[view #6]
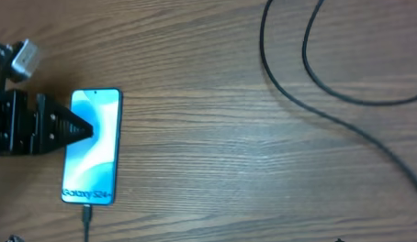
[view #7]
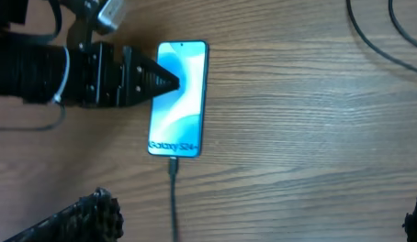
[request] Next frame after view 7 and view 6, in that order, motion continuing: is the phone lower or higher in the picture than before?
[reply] lower
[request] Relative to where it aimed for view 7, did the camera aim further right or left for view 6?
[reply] right
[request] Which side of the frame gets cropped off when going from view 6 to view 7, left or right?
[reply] right
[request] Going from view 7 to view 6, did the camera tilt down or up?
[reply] up
